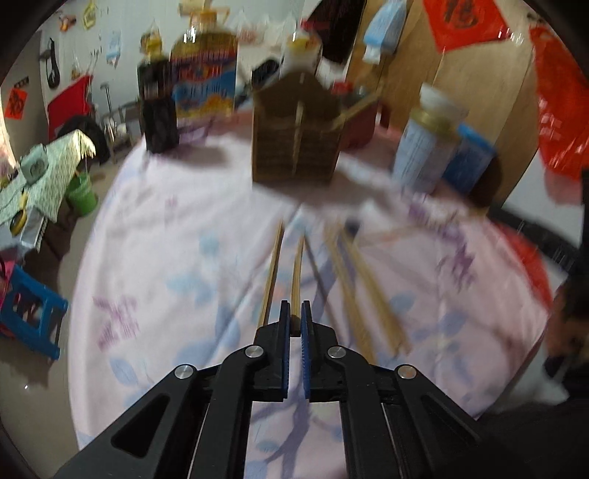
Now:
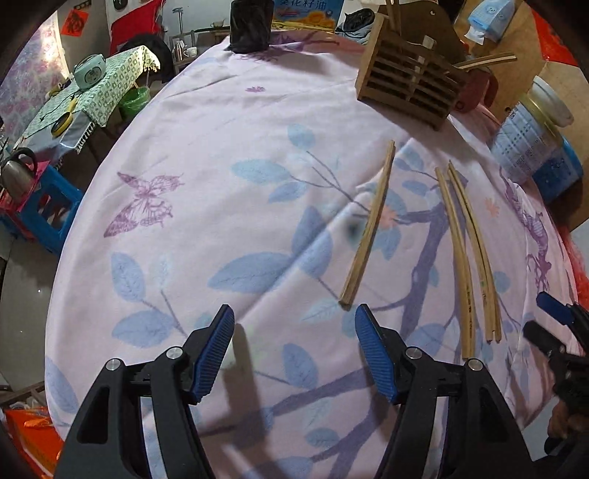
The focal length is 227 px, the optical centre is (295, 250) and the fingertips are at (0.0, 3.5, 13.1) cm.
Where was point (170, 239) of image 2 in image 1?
[142, 343]
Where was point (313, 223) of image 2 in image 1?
[225, 314]
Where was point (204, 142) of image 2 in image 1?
[144, 266]
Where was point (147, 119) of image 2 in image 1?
[99, 248]
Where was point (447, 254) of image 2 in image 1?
[336, 303]
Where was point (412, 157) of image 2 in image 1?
[301, 227]
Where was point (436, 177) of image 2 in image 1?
[324, 236]
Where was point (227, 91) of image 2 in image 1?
[151, 209]
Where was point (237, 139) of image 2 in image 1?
[166, 258]
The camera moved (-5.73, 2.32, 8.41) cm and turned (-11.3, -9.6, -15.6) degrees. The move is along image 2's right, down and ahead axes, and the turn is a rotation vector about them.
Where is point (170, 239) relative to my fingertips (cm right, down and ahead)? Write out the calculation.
Same point in image 1: (142, 343)
Lens distortion: too large to triangulate
Depth by eye ≈ 14.0 cm
Right of the camera ≈ -8.7 cm
Down from the camera ≈ -0.8 cm
Offset = (right, down, depth) − fingertips = (-8.7, -0.8, 14.0) − (0.0, 3.5, 13.1) = (-8.7, -4.3, 0.9) cm
Between the fingers? no
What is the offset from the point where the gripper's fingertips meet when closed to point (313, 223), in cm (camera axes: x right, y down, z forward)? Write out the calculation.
Same point in image 1: (225, 314)
Lens distortion: too large to triangulate
Depth by eye ≈ 16.2 cm
Right of the camera = (x − centre x) × depth / focal length = (313 − 295) × 16.2 / 227 = 1.3 cm
Down from the camera = (y − centre y) × depth / focal length = (223 − 250) × 16.2 / 227 = -1.9 cm
Offset = (right, down, depth) − fingertips = (1.3, -1.9, 16.2) − (0.0, 3.5, 13.1) = (1.3, -5.4, 3.1) cm
Between the fingers? no
